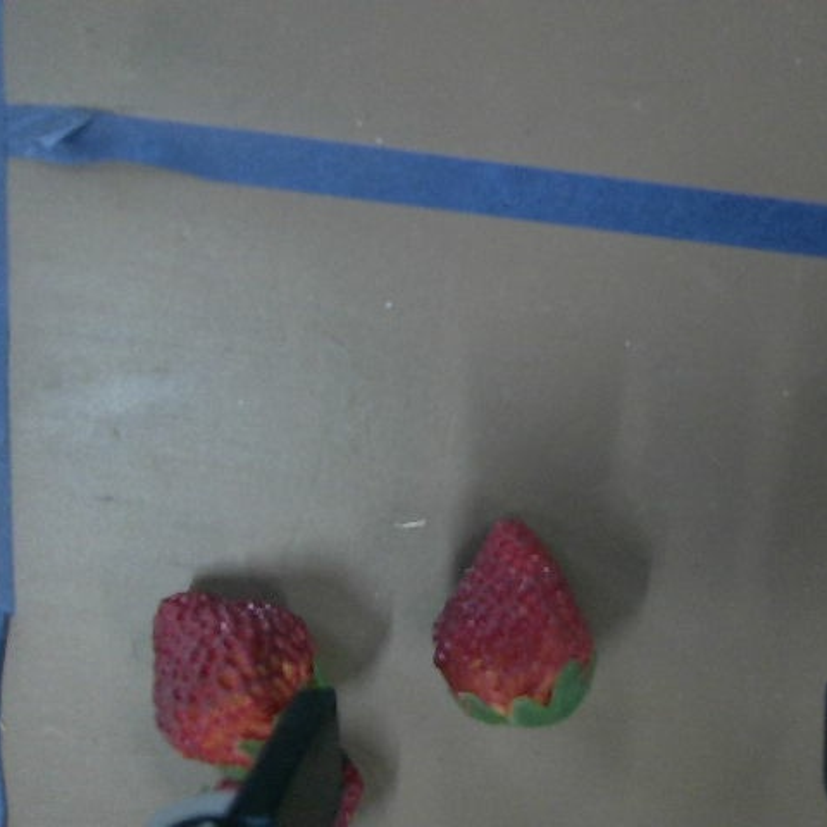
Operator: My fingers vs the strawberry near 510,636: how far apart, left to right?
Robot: left by 1.3 centimeters
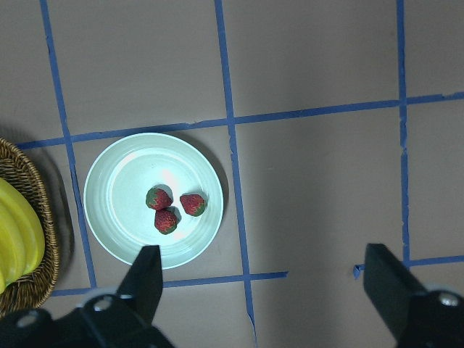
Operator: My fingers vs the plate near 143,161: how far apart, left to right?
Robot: left by 15.3 centimeters
